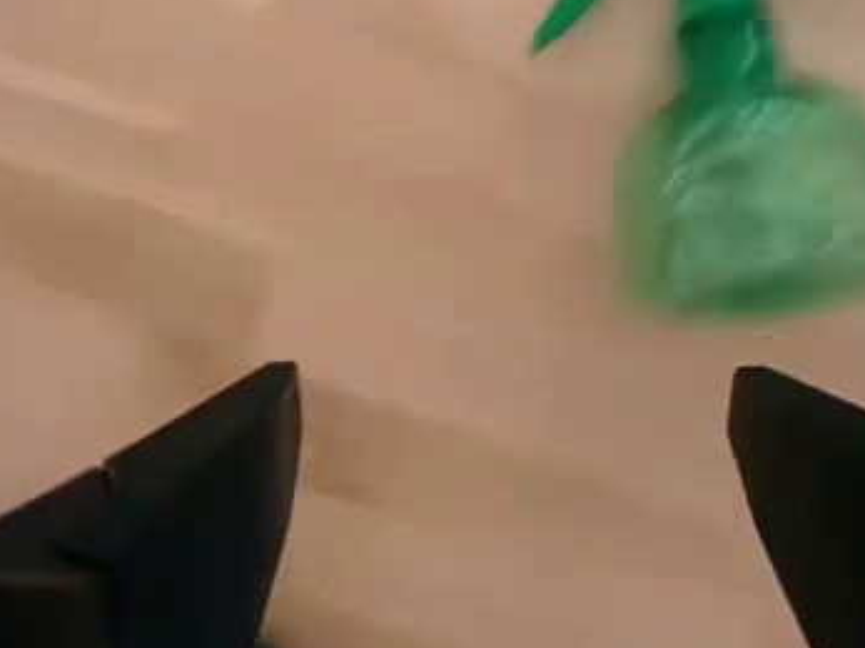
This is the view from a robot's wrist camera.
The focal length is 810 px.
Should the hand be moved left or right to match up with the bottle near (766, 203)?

right

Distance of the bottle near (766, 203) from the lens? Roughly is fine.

approx. 24 cm

